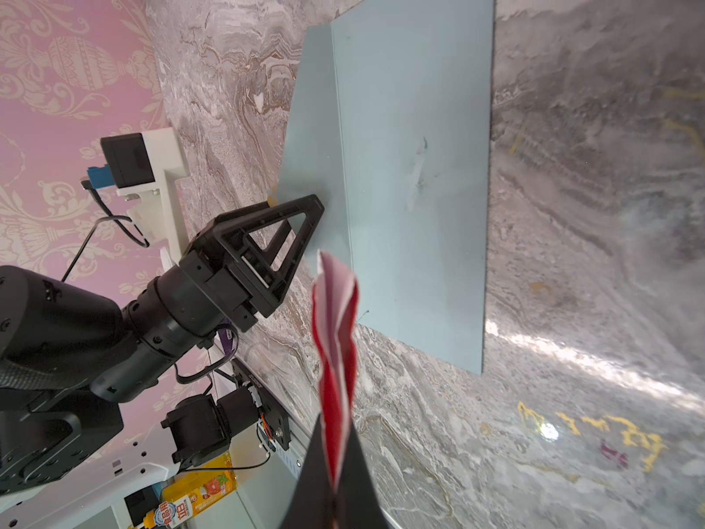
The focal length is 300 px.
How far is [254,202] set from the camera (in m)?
0.368

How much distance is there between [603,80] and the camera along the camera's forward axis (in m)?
0.125

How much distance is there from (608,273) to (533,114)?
0.244ft

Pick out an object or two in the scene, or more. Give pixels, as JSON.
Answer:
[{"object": "folded letter paper", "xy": [335, 330]}]

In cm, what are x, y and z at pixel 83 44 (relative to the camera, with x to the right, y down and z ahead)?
(-49.1, -37.5, 49.7)

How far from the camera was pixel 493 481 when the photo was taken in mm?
210

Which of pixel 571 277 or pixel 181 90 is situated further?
pixel 181 90

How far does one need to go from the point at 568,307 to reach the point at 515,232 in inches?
1.62

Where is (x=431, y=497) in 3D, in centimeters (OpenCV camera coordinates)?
(6.6, 18.4, 26.0)

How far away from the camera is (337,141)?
23.6cm

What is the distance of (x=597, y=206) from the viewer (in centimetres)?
13.6

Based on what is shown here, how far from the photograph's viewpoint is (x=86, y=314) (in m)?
0.168

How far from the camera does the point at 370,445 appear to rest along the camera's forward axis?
30.9 cm

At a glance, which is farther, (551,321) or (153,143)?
(153,143)

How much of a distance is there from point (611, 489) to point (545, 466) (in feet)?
0.094

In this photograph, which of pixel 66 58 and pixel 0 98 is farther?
pixel 66 58

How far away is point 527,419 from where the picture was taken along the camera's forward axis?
0.182 m

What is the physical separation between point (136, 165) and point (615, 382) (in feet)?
0.965
